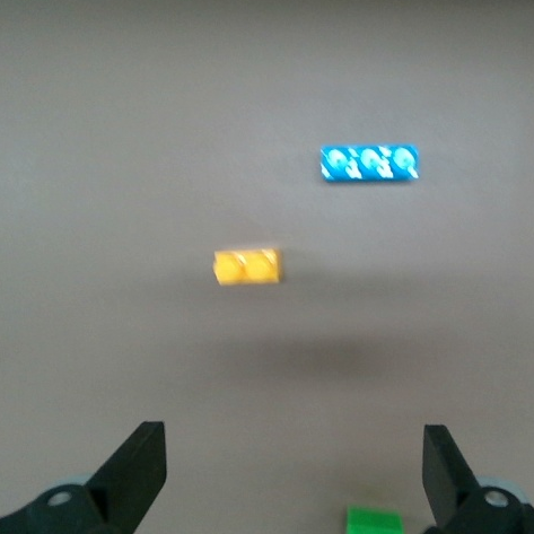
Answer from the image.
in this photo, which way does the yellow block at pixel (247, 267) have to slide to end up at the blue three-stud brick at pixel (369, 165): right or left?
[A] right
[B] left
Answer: [A]
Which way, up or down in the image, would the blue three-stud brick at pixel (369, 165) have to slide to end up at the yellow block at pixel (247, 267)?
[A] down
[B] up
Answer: [A]
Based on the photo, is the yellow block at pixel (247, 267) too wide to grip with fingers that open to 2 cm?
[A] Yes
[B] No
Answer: [A]
